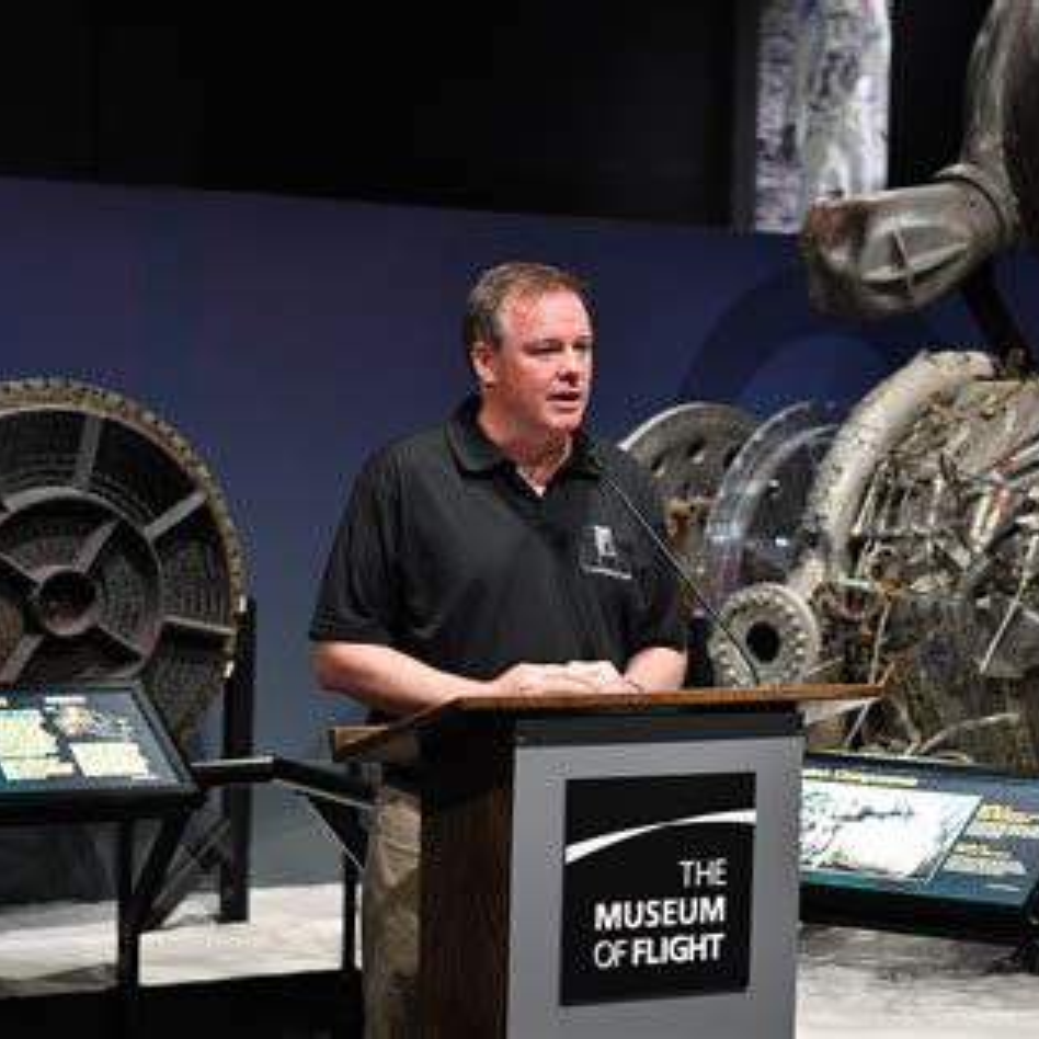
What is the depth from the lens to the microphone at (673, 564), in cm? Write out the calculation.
Edge pixels: (591, 451), (762, 683)
Actual size across the view: about 44.0 cm
Size in the image = sqrt((762 - 591)^2 + (683 - 451)^2) = 288 px
Focal length: about 2920 px
Distance = focal length * actual size / size in the image = 2920 * 44.0 / 288 = 446.1 cm
